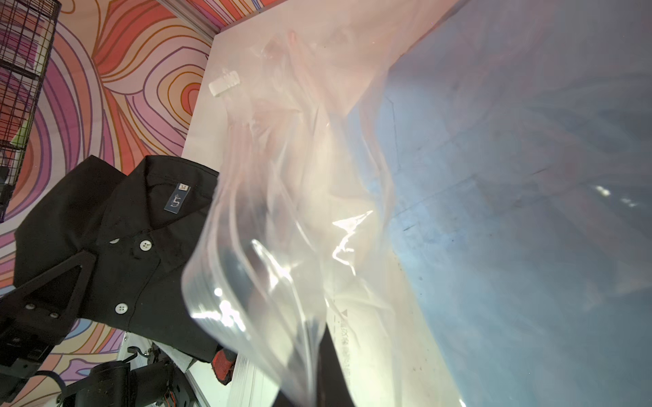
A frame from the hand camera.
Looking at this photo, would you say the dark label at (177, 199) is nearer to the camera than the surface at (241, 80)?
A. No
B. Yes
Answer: B.
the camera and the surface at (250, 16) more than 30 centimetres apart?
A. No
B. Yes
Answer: B.
